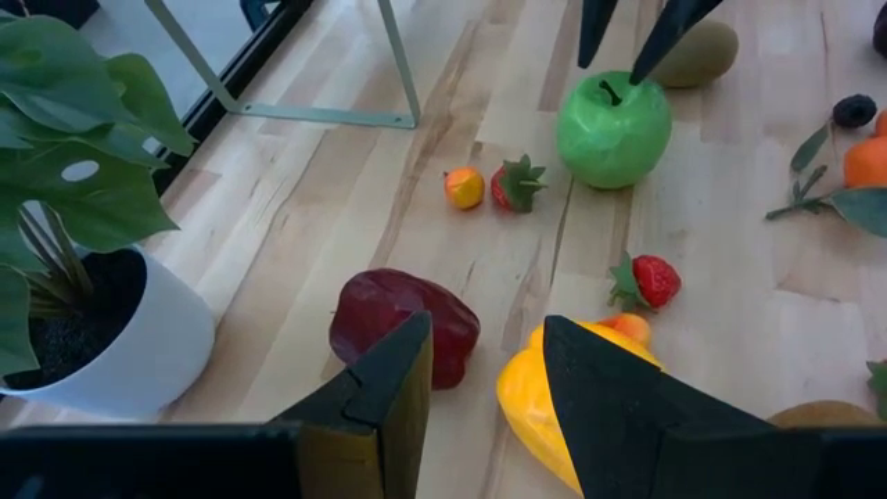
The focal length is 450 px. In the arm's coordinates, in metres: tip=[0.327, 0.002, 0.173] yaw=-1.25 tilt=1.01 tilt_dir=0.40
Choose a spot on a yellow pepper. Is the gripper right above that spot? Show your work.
Yellow pepper: pixel (532, 398)
Where the gripper would land: (503, 476)
Error right in the picture: about 0.015 m
Error up in the picture: about 0.020 m
Picture right, in the arm's axes = (cos(yaw), sin(yaw)) = (cos(-1.25), sin(-1.25)) = (0.315, -0.949)
Picture up, in the arm's axes = (-sin(yaw), cos(yaw)) = (0.949, 0.315)
Move = error right * picture right + error up * picture up = 0.015 * (0.315, -0.949) + 0.020 * (0.949, 0.315) = (0.024, -0.008) m
Goal = tip + move = (0.327, 0.002) + (0.024, -0.008) = (0.351, -0.006) m
Distance to move = sqrt(0.024^2 + (-0.008)^2) = 0.025 m
Lined up (within 0.02 m)? 0.025 >= 0.02, so no
